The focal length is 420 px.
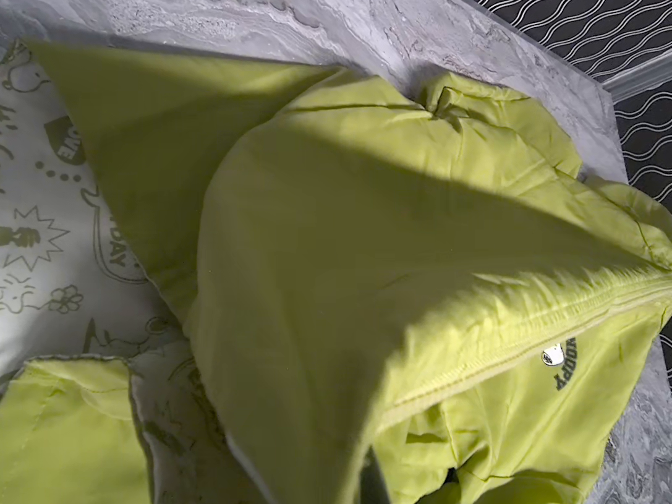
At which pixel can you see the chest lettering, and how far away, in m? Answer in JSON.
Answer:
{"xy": [567, 365], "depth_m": 0.349}

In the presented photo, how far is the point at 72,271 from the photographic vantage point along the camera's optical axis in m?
0.23

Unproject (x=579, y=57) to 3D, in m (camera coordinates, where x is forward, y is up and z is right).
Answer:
(0.700, 0.323, 0.432)

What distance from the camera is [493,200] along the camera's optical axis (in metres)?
0.37

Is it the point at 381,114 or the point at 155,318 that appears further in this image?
the point at 381,114

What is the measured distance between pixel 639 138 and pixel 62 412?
95.6cm

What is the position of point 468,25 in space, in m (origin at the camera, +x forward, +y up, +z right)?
(0.512, 0.274, 0.172)

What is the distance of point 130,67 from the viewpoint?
0.822 ft

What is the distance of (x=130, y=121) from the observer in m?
0.24

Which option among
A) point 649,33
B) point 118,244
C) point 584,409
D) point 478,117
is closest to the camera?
point 118,244

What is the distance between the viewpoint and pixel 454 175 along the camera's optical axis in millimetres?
358

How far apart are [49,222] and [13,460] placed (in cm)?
10.9

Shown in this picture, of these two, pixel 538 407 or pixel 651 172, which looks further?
pixel 651 172

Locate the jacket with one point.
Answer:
(403,233)

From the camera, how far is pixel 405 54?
429 mm

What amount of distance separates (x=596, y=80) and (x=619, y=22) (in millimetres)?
170

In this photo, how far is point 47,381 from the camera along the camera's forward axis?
0.22 metres

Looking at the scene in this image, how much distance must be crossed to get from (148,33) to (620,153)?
0.81m

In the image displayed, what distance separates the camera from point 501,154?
1.312ft
